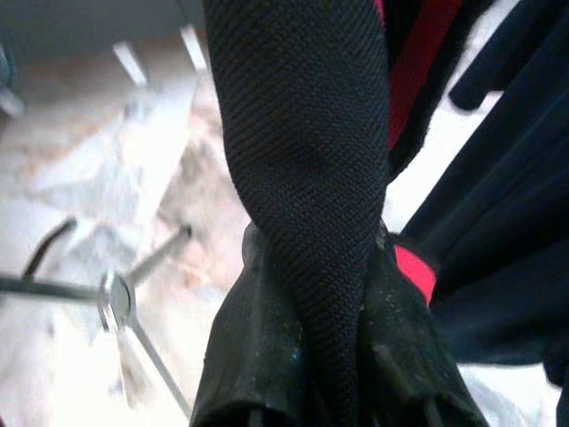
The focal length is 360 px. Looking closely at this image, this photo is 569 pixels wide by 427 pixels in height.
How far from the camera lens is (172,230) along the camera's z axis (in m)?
0.869

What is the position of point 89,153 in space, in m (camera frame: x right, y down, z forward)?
(-0.540, -0.175, 0.992)

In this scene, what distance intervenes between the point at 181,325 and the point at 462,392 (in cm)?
79.0

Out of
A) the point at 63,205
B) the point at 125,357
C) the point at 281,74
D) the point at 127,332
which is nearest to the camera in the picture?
the point at 281,74

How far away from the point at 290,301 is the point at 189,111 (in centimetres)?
104.0

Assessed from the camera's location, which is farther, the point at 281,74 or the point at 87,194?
the point at 87,194

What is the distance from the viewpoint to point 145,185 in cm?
93.1

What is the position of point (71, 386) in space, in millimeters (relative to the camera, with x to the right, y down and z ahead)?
(-446, 358, 751)

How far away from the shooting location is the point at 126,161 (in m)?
0.969

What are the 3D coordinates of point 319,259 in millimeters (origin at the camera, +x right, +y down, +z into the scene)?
(6, 7, 57)

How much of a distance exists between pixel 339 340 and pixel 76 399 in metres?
0.888

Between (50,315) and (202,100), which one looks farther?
(202,100)

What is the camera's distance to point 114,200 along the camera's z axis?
3.026ft

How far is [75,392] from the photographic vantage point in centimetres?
74.5

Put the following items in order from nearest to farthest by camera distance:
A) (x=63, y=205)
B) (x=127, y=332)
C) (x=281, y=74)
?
1. (x=281, y=74)
2. (x=127, y=332)
3. (x=63, y=205)

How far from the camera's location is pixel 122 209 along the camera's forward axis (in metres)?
0.909

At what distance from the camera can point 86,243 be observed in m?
0.880

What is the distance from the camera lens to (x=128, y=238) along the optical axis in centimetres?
87.4

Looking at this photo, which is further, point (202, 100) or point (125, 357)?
point (202, 100)

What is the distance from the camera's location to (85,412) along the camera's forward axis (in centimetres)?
72.7

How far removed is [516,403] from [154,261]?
0.711 meters

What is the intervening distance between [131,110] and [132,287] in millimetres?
679

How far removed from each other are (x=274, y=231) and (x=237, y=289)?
0.047 feet
